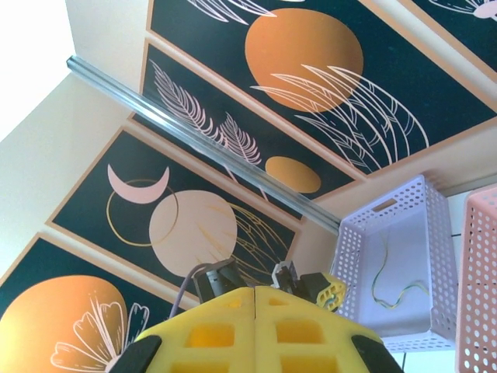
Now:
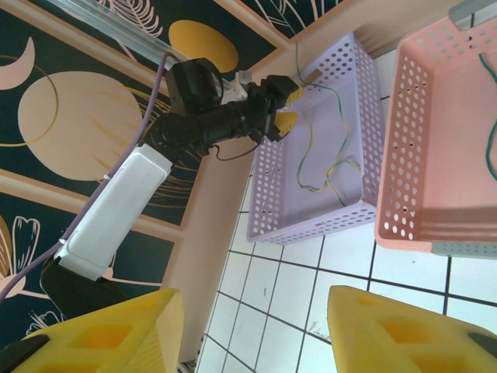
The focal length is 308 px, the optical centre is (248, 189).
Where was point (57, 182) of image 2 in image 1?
[167, 277]
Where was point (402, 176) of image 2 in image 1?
[479, 316]
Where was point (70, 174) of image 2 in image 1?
[177, 271]
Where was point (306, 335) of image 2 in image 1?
out of view
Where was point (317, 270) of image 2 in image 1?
out of view
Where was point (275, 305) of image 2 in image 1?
out of view
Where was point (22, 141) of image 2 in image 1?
[149, 242]
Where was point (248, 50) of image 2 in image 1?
[330, 180]
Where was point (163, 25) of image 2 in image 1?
[262, 158]
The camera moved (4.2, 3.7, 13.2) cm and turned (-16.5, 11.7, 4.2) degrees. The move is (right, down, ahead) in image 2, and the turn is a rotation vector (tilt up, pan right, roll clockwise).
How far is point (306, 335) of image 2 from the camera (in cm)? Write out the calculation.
In image 1: out of view, so can't triangulate
Depth ≈ 48.0 cm
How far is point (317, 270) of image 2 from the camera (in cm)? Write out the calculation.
In image 1: out of view, so can't triangulate
Depth ≈ 50.8 cm
